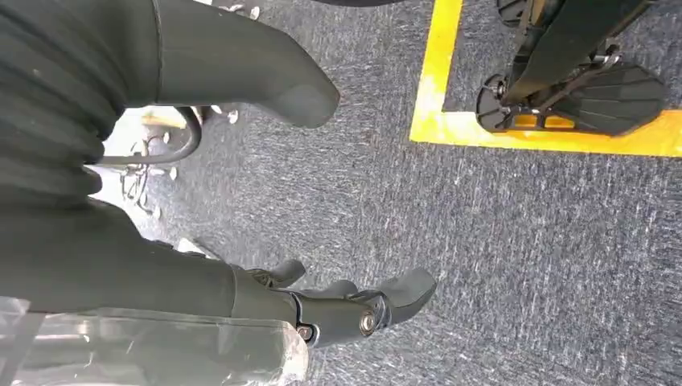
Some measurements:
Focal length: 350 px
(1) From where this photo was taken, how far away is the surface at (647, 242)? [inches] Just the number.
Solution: 18.5
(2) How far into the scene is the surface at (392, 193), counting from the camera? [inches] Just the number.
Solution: 29.8
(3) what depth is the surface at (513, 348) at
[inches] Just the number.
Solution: 22.5
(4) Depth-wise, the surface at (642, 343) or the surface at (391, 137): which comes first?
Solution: surface at (642, 343)
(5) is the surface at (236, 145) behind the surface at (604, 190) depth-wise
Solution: Yes
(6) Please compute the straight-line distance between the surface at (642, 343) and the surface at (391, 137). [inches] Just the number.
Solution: 21.3
